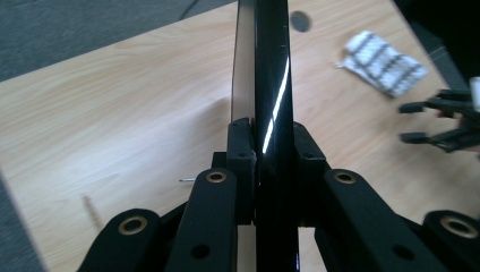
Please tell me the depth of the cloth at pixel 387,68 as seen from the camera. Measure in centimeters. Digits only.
47.7
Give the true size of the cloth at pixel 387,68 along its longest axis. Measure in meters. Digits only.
0.149
